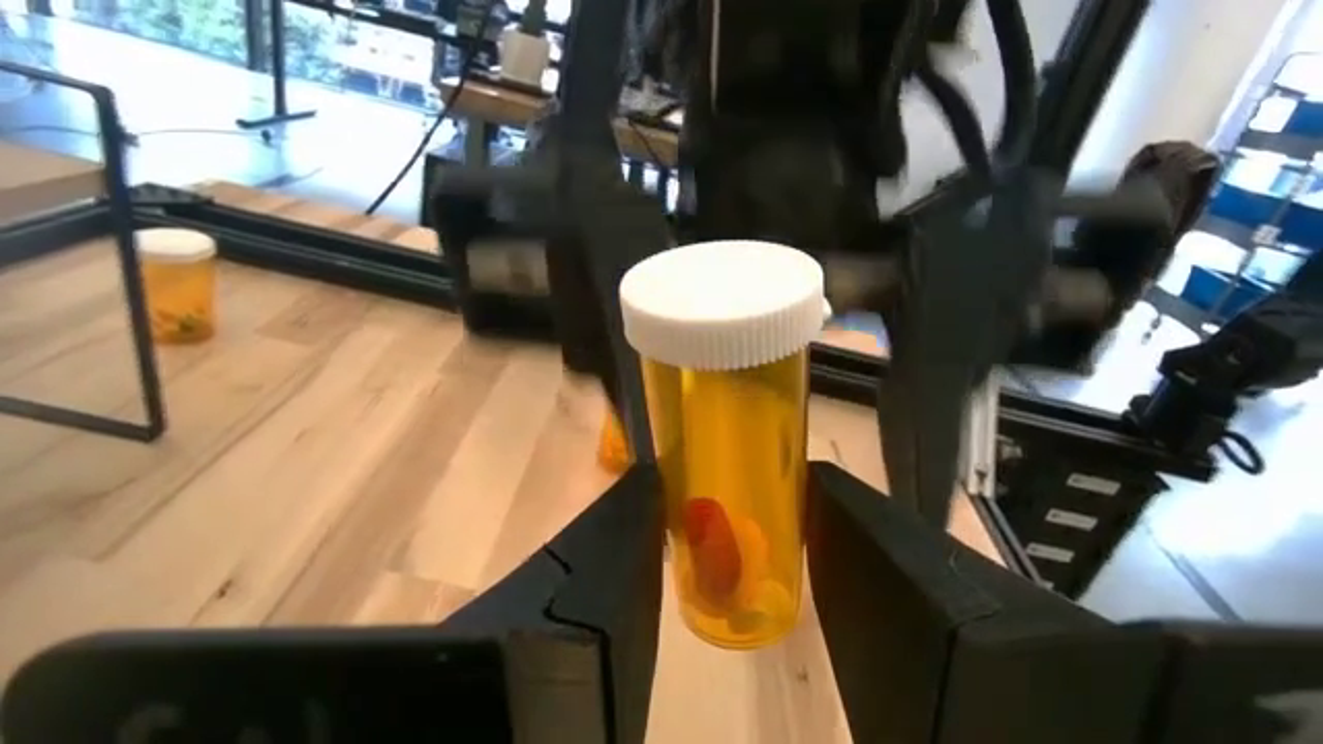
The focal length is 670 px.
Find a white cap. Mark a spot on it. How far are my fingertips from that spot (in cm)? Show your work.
Where the fingertips would meet: at (730, 495), depth ≈ 11.0 cm
White cap: at (724, 302), depth ≈ 7.7 cm
Ahead = object depth - fingertip depth = 7.7 - 11.0 = -3.3 cm
Right of the fingertips ≈ -0.4 cm
Down from the fingertips ≈ -2.8 cm
Total distance = √(ahead² + right² + down²) = √((-3.3)² + (-0.4)² + (-2.8)²) = 4.3 cm
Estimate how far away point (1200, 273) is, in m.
3.56
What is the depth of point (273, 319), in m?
0.49
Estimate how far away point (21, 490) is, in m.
0.31
